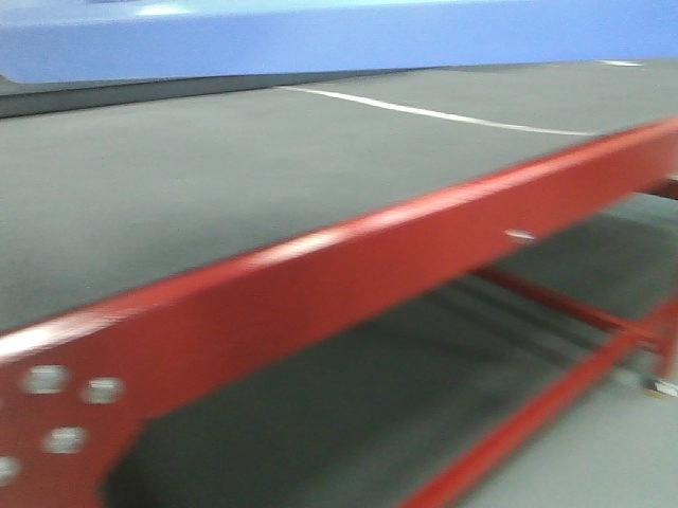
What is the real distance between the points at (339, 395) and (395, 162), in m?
0.898
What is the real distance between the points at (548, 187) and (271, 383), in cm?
39.1
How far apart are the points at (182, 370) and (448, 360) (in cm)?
131.2
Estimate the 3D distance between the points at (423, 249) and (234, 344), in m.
0.189
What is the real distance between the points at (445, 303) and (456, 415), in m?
0.950
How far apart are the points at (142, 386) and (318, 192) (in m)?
0.316
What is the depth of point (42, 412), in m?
0.306
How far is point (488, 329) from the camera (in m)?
1.696
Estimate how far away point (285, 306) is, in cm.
40.0
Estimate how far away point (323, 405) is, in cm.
140.5
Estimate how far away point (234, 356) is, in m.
0.386
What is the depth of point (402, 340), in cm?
49.0
